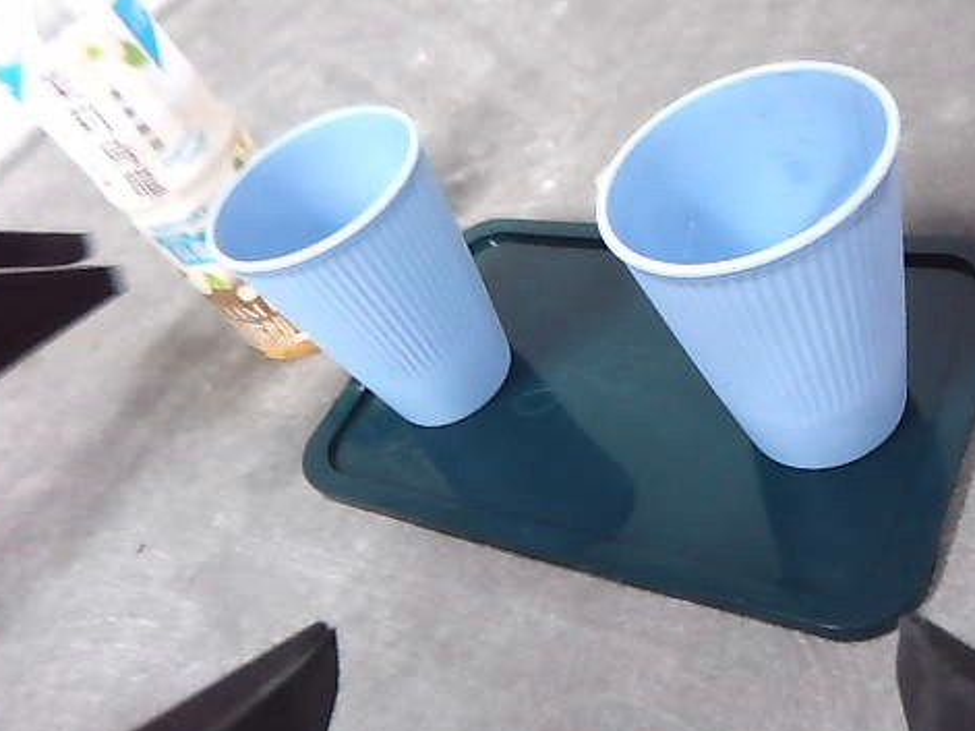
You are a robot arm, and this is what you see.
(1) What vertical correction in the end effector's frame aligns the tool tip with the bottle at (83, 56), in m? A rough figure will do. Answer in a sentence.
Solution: The up/down offset of the bottle at (83, 56) from the tool axis, in the end effector's frame, is 0.07 m up.
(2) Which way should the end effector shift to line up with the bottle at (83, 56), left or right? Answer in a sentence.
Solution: To grasp the bottle at (83, 56), the jaws have to slide left.
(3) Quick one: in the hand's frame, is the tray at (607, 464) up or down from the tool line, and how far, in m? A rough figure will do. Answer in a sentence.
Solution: The up/down offset of the tray at (607, 464) from the tool axis, in the gripper's frame, is 0.07 m down.
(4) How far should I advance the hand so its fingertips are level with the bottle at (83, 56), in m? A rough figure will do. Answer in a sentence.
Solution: The axial distance from the jaws to the bottle at (83, 56) is 0.27 m.
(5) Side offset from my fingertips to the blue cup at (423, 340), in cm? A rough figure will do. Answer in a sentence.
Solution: Centering the tool tip on the blue cup at (423, 340) calls for a sideways translation of 7 cm to the left.
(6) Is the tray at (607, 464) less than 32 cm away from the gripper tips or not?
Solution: Yep.
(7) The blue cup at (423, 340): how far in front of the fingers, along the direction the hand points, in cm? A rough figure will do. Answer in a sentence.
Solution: The approach-axis offset between the TCP and the blue cup at (423, 340) is 24 cm.
